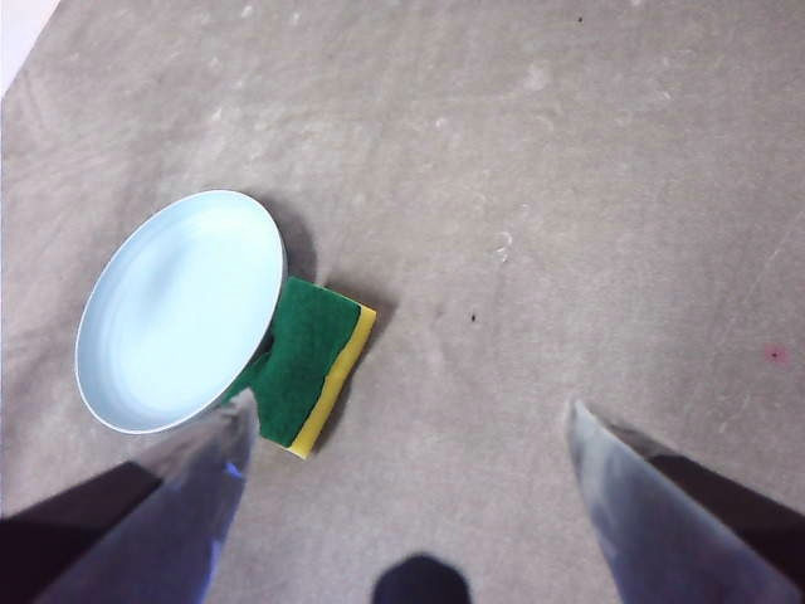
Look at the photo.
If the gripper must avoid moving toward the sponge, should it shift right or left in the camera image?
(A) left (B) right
B

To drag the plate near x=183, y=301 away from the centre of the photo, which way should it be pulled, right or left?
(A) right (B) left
B

